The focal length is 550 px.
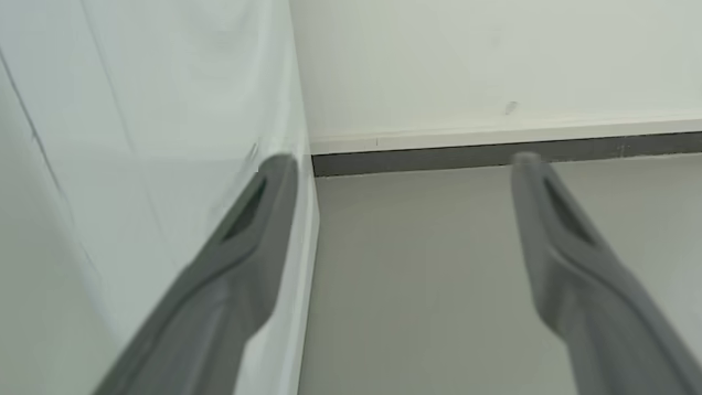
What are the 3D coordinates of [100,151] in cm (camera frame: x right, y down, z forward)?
(-9.5, -1.8, 21.5)

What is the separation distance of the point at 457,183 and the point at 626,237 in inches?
10.37

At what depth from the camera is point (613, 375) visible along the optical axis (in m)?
0.070

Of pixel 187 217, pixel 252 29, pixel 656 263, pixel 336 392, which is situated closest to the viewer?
pixel 187 217

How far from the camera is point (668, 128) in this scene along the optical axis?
2.731ft

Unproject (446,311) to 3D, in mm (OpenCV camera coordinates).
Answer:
(117, 139, 676)

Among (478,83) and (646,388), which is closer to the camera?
(646,388)

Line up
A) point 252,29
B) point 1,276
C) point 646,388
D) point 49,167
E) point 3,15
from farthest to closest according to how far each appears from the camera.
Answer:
1. point 252,29
2. point 1,276
3. point 49,167
4. point 3,15
5. point 646,388

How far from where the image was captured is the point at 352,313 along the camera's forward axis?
69.4 cm

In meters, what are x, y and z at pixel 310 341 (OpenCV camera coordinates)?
(-0.047, 0.169, 0.670)

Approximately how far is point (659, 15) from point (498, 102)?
265 mm

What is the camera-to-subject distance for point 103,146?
0.710ft

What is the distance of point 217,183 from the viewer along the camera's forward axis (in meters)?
0.360

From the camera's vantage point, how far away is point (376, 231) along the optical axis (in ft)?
2.660

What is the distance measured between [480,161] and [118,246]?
2.419 ft

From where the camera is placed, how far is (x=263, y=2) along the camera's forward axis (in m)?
0.504

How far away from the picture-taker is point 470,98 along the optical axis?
835 mm

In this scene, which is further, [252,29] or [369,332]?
[369,332]

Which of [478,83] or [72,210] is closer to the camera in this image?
[72,210]

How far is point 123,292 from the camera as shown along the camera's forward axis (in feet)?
0.753

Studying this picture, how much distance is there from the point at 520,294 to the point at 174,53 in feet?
1.750

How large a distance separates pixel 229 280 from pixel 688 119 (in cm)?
94.1

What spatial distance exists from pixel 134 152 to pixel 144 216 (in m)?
0.030
